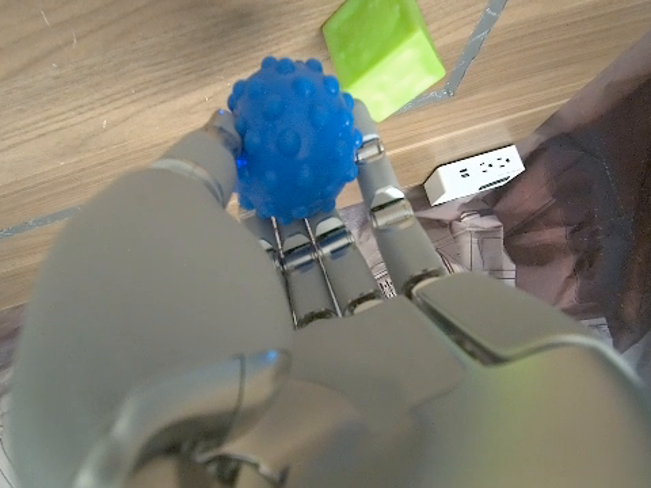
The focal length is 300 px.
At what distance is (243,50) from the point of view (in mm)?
207

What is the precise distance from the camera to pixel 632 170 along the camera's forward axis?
579mm

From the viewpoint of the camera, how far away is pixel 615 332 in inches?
22.15

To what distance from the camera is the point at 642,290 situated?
0.561 m

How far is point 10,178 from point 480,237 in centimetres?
65.4

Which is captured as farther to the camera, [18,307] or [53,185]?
[18,307]

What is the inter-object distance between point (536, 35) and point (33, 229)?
55.3cm

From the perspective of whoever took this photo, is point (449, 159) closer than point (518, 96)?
No

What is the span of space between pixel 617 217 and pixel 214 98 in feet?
2.264

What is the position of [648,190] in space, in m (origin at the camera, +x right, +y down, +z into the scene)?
(0.540, -0.082, 0.567)

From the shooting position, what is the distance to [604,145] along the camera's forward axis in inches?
23.39

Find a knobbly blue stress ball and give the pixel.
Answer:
(293, 138)

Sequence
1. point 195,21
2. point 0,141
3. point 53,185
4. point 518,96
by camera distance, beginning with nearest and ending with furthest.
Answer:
point 195,21 → point 0,141 → point 53,185 → point 518,96

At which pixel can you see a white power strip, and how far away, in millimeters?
(478, 175), 539 millimeters

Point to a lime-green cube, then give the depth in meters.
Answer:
(383, 50), 0.185 meters

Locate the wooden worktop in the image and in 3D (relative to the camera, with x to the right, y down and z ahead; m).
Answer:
(33,122), at (-0.210, -0.080, 0.201)

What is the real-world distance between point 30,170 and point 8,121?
0.203ft

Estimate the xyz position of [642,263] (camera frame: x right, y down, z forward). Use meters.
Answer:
(0.532, 0.032, 0.566)

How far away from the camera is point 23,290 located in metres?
0.489

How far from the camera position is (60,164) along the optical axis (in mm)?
246

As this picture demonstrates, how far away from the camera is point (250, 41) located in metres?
0.202
